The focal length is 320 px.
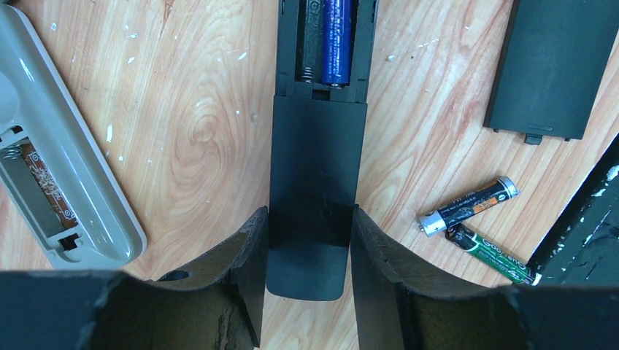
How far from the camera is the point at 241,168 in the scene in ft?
0.502

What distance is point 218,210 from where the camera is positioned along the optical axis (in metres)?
0.159

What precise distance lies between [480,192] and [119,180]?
0.175 meters

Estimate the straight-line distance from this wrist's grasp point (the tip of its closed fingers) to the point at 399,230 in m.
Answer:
0.043

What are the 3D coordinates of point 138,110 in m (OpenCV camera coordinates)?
(-0.086, -0.033, 0.152)

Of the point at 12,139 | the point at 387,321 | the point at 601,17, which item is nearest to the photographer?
the point at 387,321

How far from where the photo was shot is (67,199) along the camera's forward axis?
0.470 ft

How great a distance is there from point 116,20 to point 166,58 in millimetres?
28

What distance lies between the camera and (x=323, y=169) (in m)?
0.135

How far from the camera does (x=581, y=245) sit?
0.470ft

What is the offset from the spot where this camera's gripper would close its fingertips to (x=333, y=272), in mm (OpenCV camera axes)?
(10, 26, -5)

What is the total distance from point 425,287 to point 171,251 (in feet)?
0.477

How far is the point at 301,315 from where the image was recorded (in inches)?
6.62

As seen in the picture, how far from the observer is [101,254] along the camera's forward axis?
0.149 m

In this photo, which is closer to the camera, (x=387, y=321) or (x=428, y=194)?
(x=387, y=321)

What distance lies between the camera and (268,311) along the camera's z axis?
0.170 meters

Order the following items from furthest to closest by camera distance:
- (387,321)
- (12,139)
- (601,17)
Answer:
(12,139) > (601,17) > (387,321)

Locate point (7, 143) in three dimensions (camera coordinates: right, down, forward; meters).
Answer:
(-0.139, -0.016, 0.141)

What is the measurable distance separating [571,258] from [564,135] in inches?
2.39

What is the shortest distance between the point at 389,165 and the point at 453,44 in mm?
57

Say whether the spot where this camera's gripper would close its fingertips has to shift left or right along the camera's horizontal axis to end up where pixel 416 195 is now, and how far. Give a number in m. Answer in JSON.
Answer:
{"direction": "right", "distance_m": 0.048}

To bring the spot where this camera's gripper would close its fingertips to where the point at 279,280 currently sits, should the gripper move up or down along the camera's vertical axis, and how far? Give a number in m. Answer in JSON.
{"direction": "down", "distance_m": 0.030}

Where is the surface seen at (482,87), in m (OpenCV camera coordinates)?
(0.071, -0.038, 0.133)

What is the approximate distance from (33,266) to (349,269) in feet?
0.598

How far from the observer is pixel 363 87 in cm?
12.8

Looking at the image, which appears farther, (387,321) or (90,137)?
(90,137)

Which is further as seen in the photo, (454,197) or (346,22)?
(454,197)
